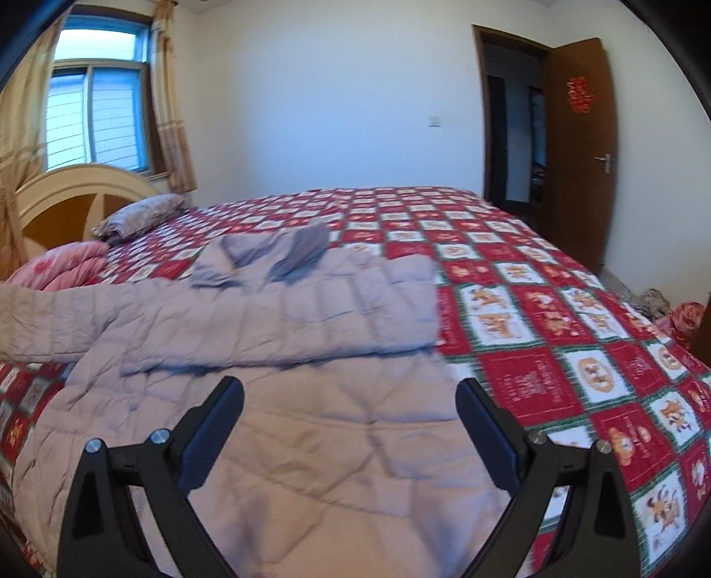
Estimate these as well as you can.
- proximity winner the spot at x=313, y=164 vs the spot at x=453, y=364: spot at x=453, y=364
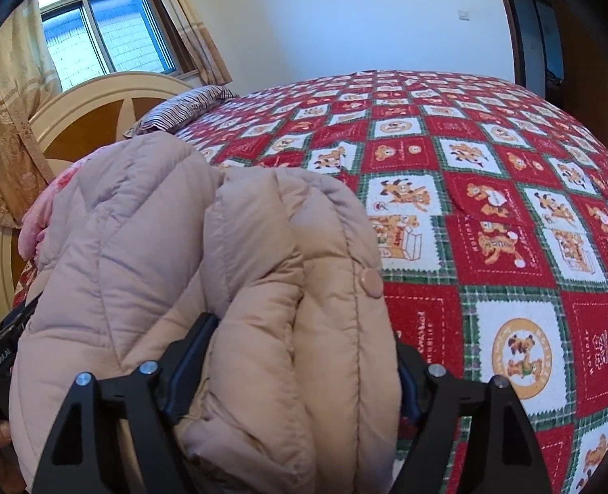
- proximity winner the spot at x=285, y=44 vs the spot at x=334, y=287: spot at x=334, y=287
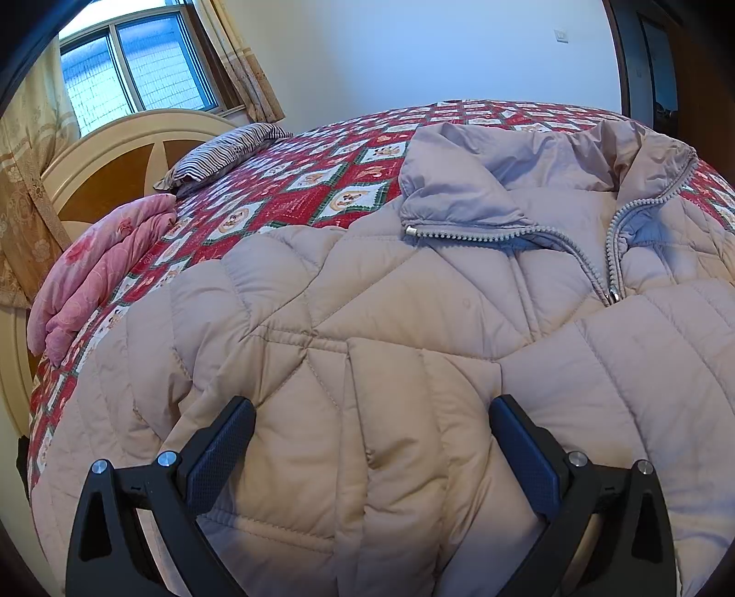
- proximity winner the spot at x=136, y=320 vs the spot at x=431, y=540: spot at x=431, y=540
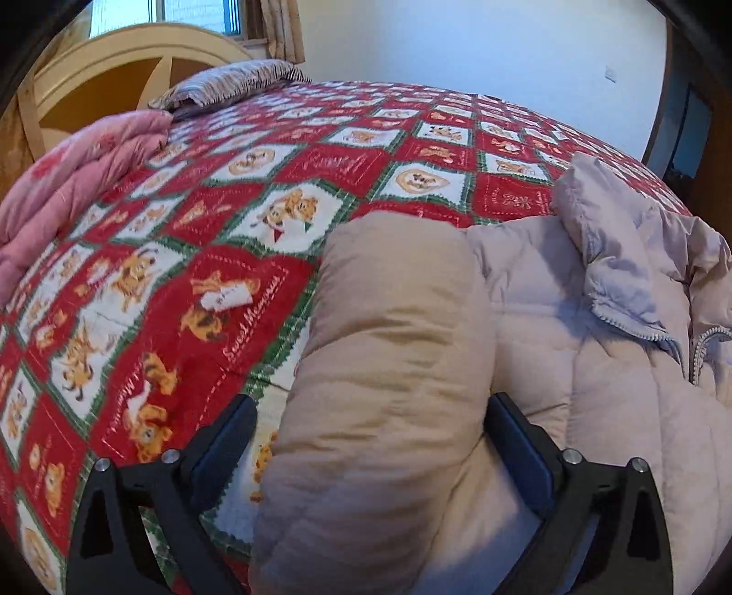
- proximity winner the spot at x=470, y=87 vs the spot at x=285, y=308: spot at x=285, y=308
